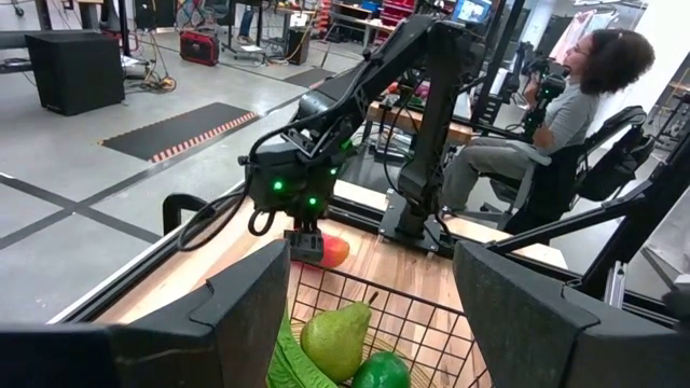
Camera distance of the surface at (26,100)? No need to be exact.
2.8 m.

depth from camera for the surface at (175,157)
No need to be exact.
2.5 m.

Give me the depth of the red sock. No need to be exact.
I'd need a view that shows the red sock, and this one doesn't.

